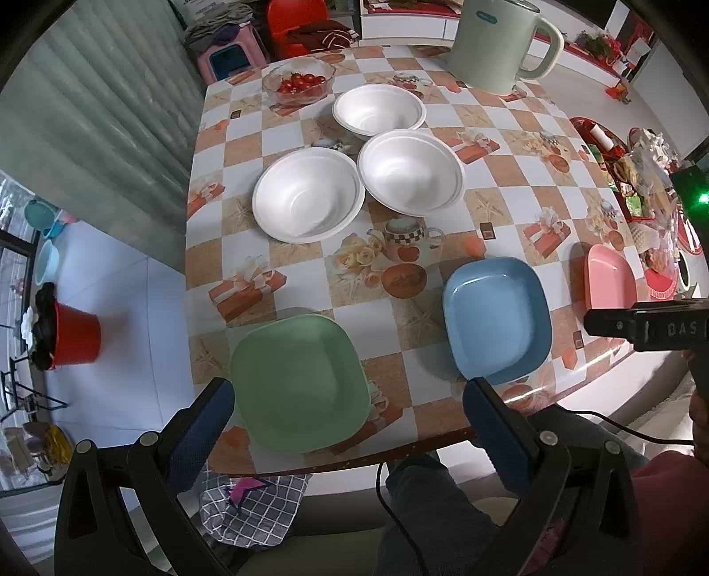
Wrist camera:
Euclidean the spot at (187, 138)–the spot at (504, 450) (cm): 114.9
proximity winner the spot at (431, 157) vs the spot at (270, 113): spot at (431, 157)
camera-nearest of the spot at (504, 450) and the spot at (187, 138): spot at (504, 450)
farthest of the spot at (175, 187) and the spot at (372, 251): spot at (175, 187)
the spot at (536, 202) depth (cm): 29.4
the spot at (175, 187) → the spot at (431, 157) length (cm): 82.3
